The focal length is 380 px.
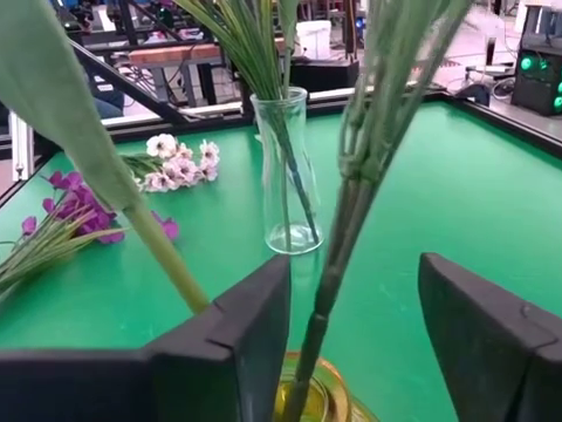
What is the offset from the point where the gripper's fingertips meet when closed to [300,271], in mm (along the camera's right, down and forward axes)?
(-3, 36, 235)

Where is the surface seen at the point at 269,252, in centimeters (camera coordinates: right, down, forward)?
(-1.0, 4.0, 37.3)

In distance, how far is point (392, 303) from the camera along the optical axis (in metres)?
0.293

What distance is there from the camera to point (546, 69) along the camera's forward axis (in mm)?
2961

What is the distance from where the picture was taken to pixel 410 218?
15.31 inches

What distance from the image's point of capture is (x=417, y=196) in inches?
16.69

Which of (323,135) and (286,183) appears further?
(323,135)

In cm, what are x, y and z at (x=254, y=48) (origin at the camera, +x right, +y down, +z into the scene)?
(-2.0, -12.4, 29.2)

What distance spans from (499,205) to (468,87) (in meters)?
0.395

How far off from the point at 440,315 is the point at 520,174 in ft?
1.468

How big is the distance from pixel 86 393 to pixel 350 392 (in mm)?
231

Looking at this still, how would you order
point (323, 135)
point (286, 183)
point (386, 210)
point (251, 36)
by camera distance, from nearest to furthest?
point (251, 36) < point (286, 183) < point (386, 210) < point (323, 135)

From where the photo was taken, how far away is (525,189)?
411 millimetres

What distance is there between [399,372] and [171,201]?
352 millimetres

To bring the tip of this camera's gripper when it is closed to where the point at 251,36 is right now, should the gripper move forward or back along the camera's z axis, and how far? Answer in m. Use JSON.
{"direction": "forward", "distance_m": 0.181}

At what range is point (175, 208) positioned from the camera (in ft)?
1.559

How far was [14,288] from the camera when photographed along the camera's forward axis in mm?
374

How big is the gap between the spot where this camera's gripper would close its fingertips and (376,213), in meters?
0.310

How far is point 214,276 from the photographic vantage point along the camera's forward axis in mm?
354

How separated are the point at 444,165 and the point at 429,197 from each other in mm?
92

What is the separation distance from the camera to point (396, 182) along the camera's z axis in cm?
45.7

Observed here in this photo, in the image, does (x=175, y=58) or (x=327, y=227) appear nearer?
(x=327, y=227)

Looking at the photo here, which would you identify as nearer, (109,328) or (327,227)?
(109,328)

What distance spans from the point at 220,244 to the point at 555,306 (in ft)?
0.987

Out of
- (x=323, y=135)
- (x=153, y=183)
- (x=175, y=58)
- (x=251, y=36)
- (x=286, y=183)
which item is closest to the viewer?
(x=251, y=36)

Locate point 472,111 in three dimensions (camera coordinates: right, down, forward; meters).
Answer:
(0.340, -0.176, 0.642)

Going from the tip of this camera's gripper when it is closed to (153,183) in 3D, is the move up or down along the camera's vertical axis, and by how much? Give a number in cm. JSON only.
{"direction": "up", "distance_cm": 5.4}
